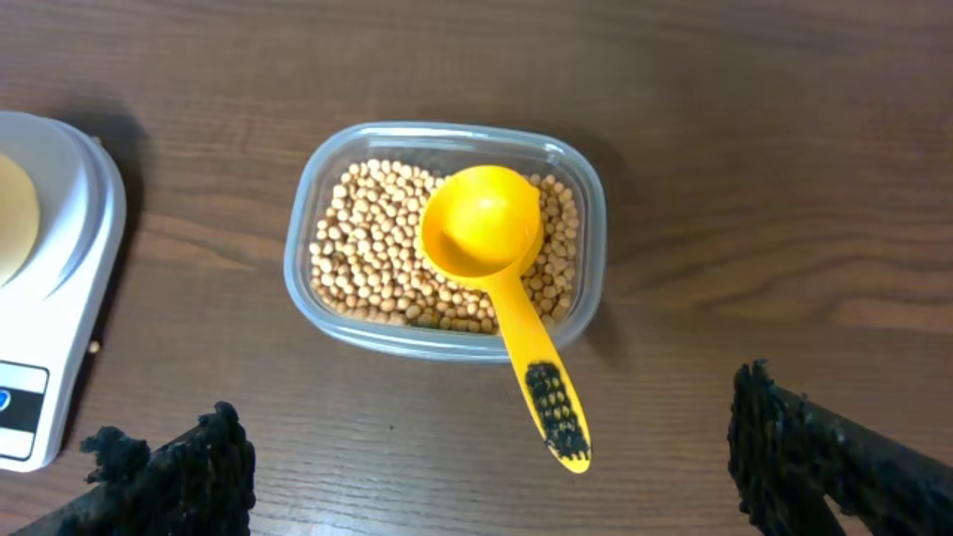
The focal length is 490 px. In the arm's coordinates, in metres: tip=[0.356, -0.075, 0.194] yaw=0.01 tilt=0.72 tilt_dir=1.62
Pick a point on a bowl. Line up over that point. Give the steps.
Bowl: at (444, 148)
Going straight down, the gripper lands at: (484, 422)
Offset right in the picture ≈ -0.022 m
Offset up in the picture ≈ 0.144 m
Picture right, in the arm's axes = (cos(yaw), sin(yaw)) = (cos(0.01), sin(0.01)) = (1.000, 0.010)
Picture up, in the arm's axes = (-sin(yaw), cos(yaw)) = (-0.010, 1.000)
Move = offset right · picture right + offset up · picture up = -0.022 · (1.000, 0.010) + 0.144 · (-0.010, 1.000) = (-0.023, 0.144) m
New position = tip + move = (0.356, -0.075) + (-0.023, 0.144) = (0.333, 0.069) m
Distance to move = √((-0.023)² + 0.144²) = 0.146 m
Lined up to begin with (within 0.02 m)? 0.146 ≥ 0.02, so no
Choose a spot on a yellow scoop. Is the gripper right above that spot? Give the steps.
Yellow scoop: at (481, 230)
Going straight down, the gripper lands at: (484, 422)
Offset right in the picture ≈ -0.001 m
Offset up in the picture ≈ 0.102 m
Picture right, in the arm's axes = (cos(yaw), sin(yaw)) = (cos(0.01), sin(0.01)) = (1.000, 0.010)
Picture up, in the arm's axes = (-sin(yaw), cos(yaw)) = (-0.010, 1.000)
Move = offset right · picture right + offset up · picture up = -0.001 · (1.000, 0.010) + 0.102 · (-0.010, 1.000) = (-0.002, 0.102) m
New position = tip + move = (0.356, -0.075) + (-0.002, 0.102) = (0.354, 0.027) m
Distance to move = √((-0.002)² + 0.102²) = 0.102 m
Lined up (within 0.02 m)? 0.102 ≥ 0.02, so no
